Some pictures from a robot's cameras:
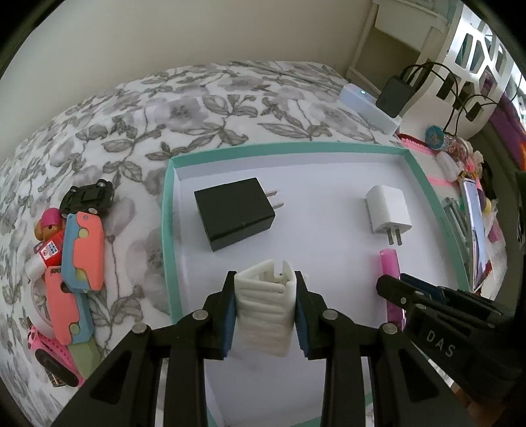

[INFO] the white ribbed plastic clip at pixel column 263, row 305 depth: 9.6 cm.
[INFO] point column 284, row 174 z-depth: 19.5 cm.
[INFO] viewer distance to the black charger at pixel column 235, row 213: 14.0 cm.
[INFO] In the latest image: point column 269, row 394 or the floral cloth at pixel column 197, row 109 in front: Point column 269, row 394.
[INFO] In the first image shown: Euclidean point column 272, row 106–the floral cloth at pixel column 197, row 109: 10.3 cm.
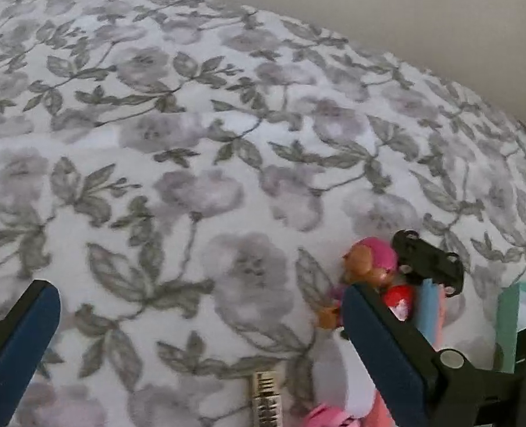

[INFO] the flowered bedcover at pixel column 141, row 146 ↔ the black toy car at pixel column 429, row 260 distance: 25.7 cm.
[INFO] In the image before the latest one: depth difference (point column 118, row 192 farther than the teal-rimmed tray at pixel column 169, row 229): 3.2 cm.
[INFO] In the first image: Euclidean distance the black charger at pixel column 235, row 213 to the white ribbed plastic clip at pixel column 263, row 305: 6.8 cm.
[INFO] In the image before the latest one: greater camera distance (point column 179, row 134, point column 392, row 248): Point column 179, row 134.
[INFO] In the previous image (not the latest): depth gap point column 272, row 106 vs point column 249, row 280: 14.6 cm.
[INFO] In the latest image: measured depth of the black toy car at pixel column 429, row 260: 26.1 cm.
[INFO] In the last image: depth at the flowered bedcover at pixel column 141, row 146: 29.1 cm.
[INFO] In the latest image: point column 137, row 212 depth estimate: 26.0 cm.
